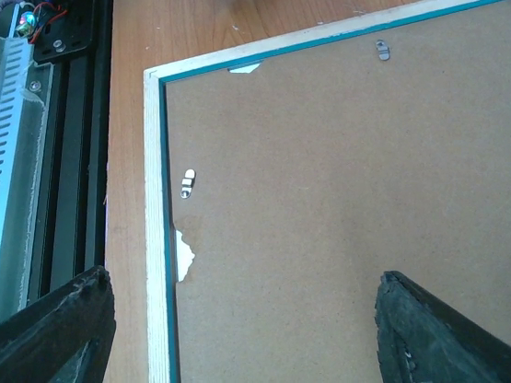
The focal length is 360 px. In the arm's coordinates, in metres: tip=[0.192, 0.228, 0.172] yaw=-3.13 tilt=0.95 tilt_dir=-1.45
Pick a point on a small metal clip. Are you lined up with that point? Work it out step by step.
Small metal clip: at (188, 180)
Spot straight below the gripper: (286, 315)
Offset right in the picture ≈ -0.074 m
Offset up in the picture ≈ 0.103 m
Picture right, in the arm's axes = (cos(yaw), sin(yaw)) = (cos(-3.13), sin(-3.13)) = (-1.000, -0.012)
Picture up, in the arm's axes = (-sin(yaw), cos(yaw)) = (0.012, -1.000)
Move = offset right * picture right + offset up * picture up = -0.074 * (-1.000, -0.012) + 0.103 * (0.012, -1.000) = (0.075, -0.102) m
Goal = tip + move = (0.192, 0.228) + (0.075, -0.102) = (0.267, 0.126) m
Distance to move = sqrt(0.075^2 + (-0.102)^2) = 0.127 m
Lined up (within 0.02 m)? 0.127 >= 0.02, so no
